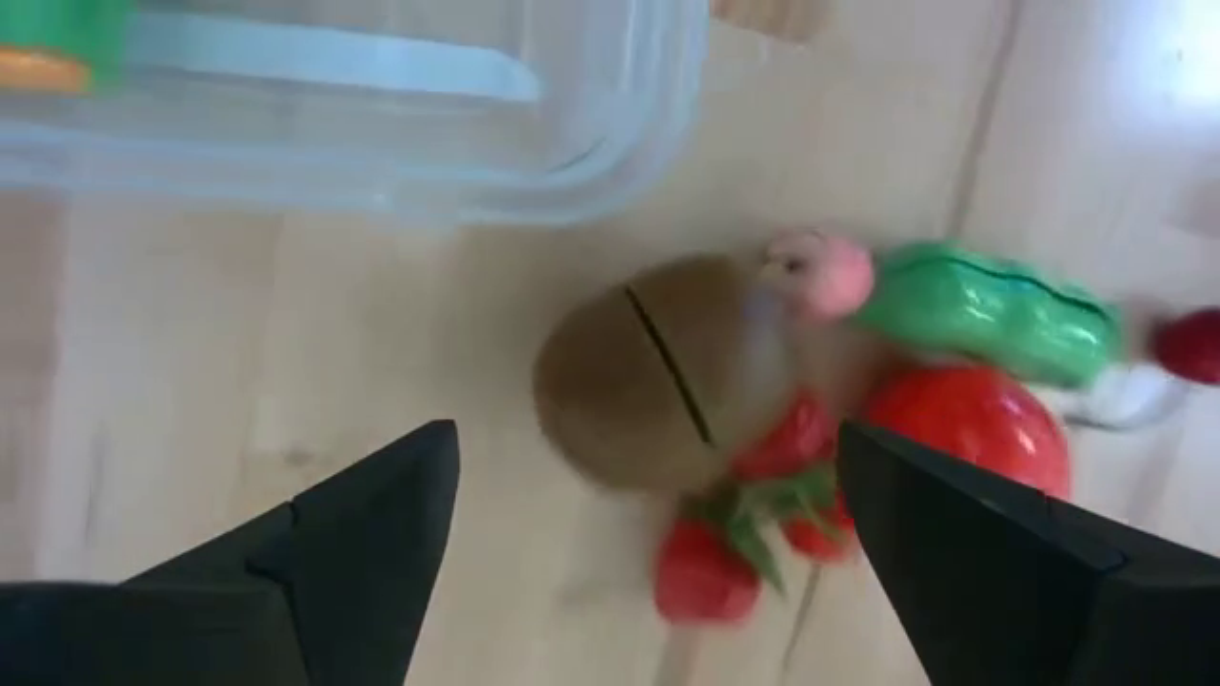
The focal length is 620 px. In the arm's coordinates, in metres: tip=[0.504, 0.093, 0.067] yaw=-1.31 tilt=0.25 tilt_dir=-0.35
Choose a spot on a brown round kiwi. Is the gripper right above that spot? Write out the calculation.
Brown round kiwi: pixel (656, 382)
Spot straight below the gripper: (635, 404)
Gap right in the image ≈ 0.005 m
Gap up in the image ≈ 0.006 m
Image right, in the arm's axes = (cos(yaw), sin(yaw)) = (cos(-1.31), sin(-1.31)) = (0.258, -0.966)
Image up, in the arm's axes = (-sin(yaw), cos(yaw)) = (0.966, 0.258)
Move = gap right × image right + gap up × image up = 0.005 × (0.258, -0.966) + 0.006 × (0.966, 0.258) = (0.007, -0.003) m
Goal = tip + move = (0.504, 0.093) + (0.007, -0.003) = (0.511, 0.090) m
Distance to move = √(0.007² + (-0.003)²) = 0.008 m
Lined up (within 0.02 m)? 0.008 < 0.02, so yes
